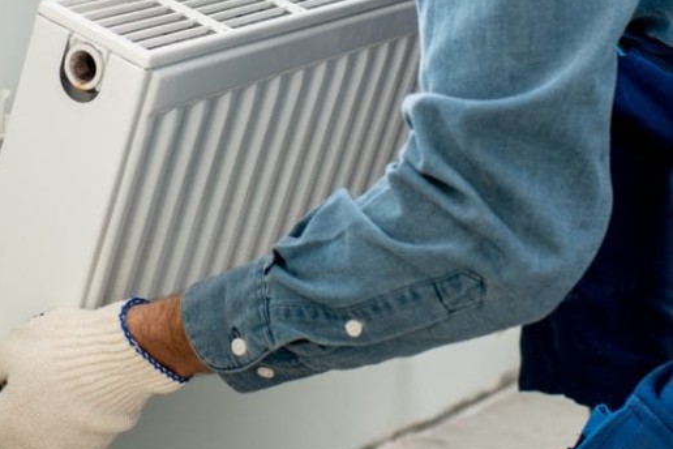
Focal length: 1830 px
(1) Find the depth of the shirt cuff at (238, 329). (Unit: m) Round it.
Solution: 1.3 meters
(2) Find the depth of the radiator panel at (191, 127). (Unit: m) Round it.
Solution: 1.4 meters
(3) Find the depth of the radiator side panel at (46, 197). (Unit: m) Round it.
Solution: 1.4 meters
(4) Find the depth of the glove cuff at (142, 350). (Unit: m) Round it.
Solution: 1.3 meters
